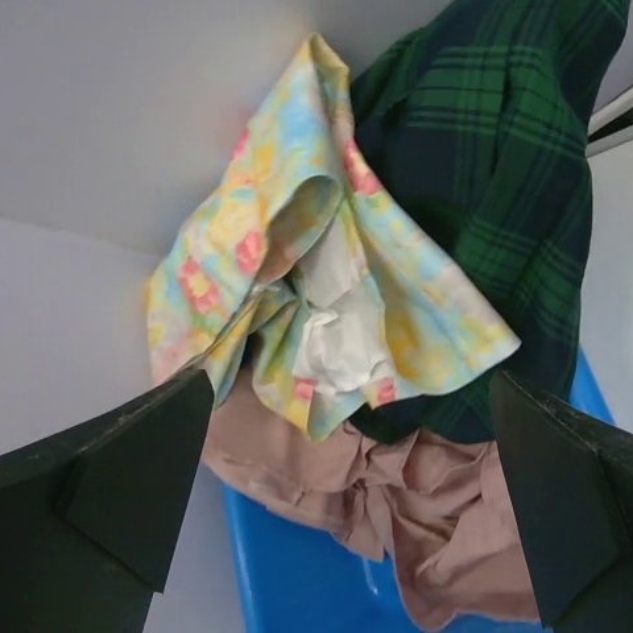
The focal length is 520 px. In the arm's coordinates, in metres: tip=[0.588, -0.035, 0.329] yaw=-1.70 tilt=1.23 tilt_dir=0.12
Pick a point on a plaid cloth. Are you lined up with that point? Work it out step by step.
Plaid cloth: pixel (472, 111)
Where the gripper would land, going straight down: (593, 428)
Error right in the picture ≈ 0.009 m (measured parallel to the ground, though from here the point appears left of the landing spot)
Error up in the picture ≈ 0.139 m
Picture right, in the arm's axes = (cos(yaw), sin(yaw)) = (cos(-1.70), sin(-1.70)) = (-0.129, -0.992)
Picture up, in the arm's axes = (-sin(yaw), cos(yaw)) = (0.992, -0.129)
Move = error right × picture right + error up × picture up = 0.009 × (-0.129, -0.992) + 0.139 × (0.992, -0.129) = (0.137, -0.027) m
New position = tip + move = (0.588, -0.035) + (0.137, -0.027) = (0.725, -0.062) m
Distance to move = √(0.137² + (-0.027)²) = 0.140 m
Lined up (within 0.02 m)? 0.140 ≥ 0.02, so no
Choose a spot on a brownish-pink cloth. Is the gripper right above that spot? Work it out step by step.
Brownish-pink cloth: pixel (422, 500)
Where the gripper would land, going straight down: (593, 428)
Error right in the picture ≈ -0.117 m
Error up in the picture ≈ -0.052 m
Picture right, in the arm's axes = (cos(yaw), sin(yaw)) = (cos(-1.70), sin(-1.70)) = (-0.129, -0.992)
Picture up, in the arm's axes = (-sin(yaw), cos(yaw)) = (0.992, -0.129)
Move = error right × picture right + error up × picture up = -0.117 × (-0.129, -0.992) + (-0.052) × (0.992, -0.129) = (-0.036, 0.123) m
New position = tip + move = (0.588, -0.035) + (-0.036, 0.123) = (0.552, 0.088) m
Distance to move = √((-0.036)² + 0.123²) = 0.128 m
Lined up (within 0.02 m)? 0.128 ≥ 0.02, so no
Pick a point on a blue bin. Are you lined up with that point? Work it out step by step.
Blue bin: pixel (302, 583)
Where the gripper would land, going straight down: (593, 428)
Error right in the picture ≈ -0.228 m
Error up in the picture ≈ -0.119 m
Picture right, in the arm's axes = (cos(yaw), sin(yaw)) = (cos(-1.70), sin(-1.70)) = (-0.129, -0.992)
Picture up, in the arm's axes = (-sin(yaw), cos(yaw)) = (0.992, -0.129)
Move = error right × picture right + error up × picture up = -0.228 × (-0.129, -0.992) + (-0.119) × (0.992, -0.129) = (-0.089, 0.242) m
New position = tip + move = (0.588, -0.035) + (-0.089, 0.242) = (0.499, 0.207) m
Distance to move = √((-0.089)² + 0.242²) = 0.258 m
Lined up (within 0.02 m)? 0.258 ≥ 0.02, so no
